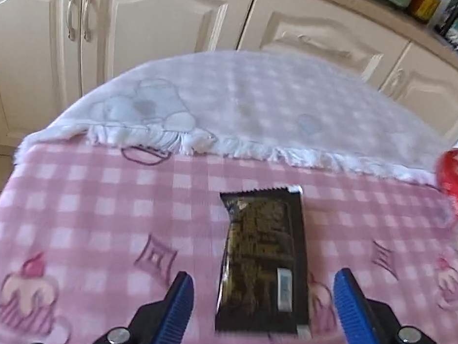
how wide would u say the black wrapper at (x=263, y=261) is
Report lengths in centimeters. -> 5 centimeters
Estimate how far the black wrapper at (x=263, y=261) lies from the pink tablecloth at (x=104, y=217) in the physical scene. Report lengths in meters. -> 0.10 meters
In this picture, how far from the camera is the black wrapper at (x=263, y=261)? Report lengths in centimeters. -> 17 centimeters
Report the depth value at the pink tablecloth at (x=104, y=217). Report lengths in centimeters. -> 16 centimeters
